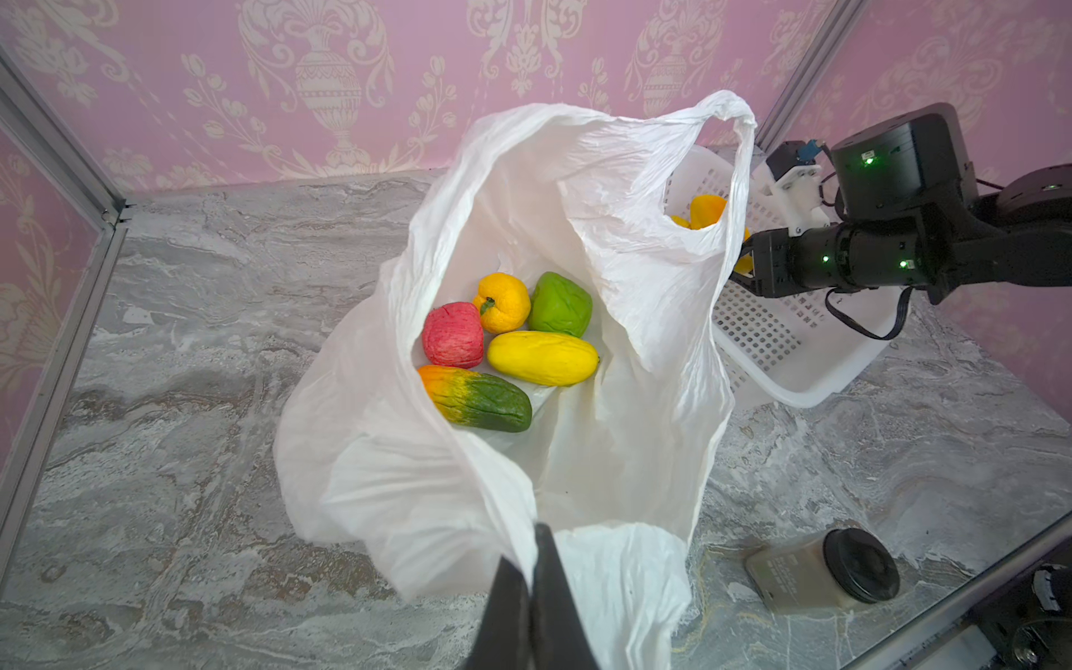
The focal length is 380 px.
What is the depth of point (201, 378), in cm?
38.4
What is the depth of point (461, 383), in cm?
36.2
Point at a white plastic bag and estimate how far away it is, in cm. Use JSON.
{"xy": [381, 494], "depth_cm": 11.4}
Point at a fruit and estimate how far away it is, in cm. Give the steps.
Location: (553, 359)
Endpoints: (486, 353), (598, 363)
Size in the image = sqrt((598 - 486)^2 + (363 - 353)^2) = 112 px
Real size: about 11.3 cm
Depth = focal length * real size / size in the image = 380 * 11.3 / 112 = 38.3 cm
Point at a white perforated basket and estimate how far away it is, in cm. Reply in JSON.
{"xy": [794, 357], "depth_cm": 49.3}
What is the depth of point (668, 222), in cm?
25.3
